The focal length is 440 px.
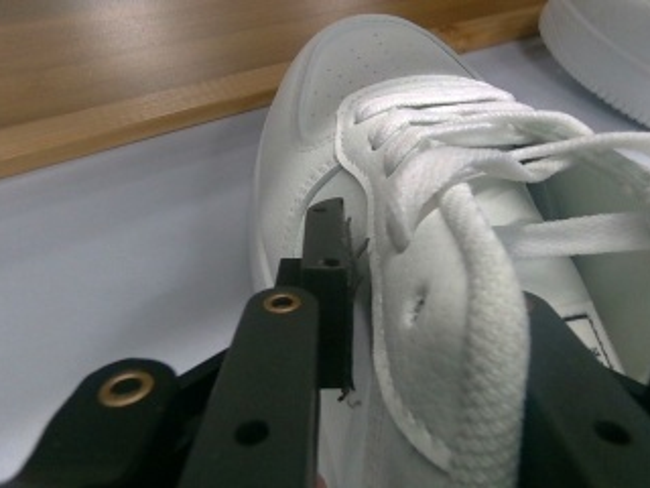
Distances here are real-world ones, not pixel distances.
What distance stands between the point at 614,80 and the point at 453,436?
264 millimetres

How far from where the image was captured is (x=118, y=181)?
0.197 meters

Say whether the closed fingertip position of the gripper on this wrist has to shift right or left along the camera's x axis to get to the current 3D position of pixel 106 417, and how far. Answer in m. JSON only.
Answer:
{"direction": "left", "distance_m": 0.042}

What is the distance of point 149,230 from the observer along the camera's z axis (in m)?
0.182

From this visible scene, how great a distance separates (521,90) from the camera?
0.869 feet

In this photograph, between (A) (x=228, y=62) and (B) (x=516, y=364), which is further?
(A) (x=228, y=62)

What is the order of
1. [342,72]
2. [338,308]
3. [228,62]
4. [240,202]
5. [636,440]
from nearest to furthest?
[636,440], [338,308], [342,72], [240,202], [228,62]

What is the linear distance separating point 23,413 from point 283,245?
0.317ft

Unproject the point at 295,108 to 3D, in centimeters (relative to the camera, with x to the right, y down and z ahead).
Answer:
(-0.9, -4.4, 14.4)

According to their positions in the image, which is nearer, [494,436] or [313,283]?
[494,436]

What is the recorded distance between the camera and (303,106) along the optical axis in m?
0.142

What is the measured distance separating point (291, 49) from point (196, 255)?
15.2 centimetres

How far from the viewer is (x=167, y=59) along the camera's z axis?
247 mm

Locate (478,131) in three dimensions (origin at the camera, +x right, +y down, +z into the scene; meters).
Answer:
(0.039, -0.029, 0.110)

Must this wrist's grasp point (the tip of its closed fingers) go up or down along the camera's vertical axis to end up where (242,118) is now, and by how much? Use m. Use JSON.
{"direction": "up", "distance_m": 0.066}

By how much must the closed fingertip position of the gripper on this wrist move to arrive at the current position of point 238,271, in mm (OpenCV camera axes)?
(-49, 9, 63)

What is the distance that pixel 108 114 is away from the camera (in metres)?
0.211

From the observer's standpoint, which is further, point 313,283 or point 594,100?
point 594,100

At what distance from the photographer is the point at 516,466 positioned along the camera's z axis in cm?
5.9

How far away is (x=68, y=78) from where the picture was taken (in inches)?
9.11

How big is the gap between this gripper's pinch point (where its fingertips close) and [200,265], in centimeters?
9.0

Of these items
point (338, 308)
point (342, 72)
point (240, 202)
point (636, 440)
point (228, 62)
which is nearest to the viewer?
point (636, 440)

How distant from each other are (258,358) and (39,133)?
7.54 inches

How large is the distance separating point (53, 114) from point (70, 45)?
0.060 metres

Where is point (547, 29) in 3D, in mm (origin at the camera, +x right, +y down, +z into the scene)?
(141, -136, 272)

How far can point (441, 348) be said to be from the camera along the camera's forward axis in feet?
0.218
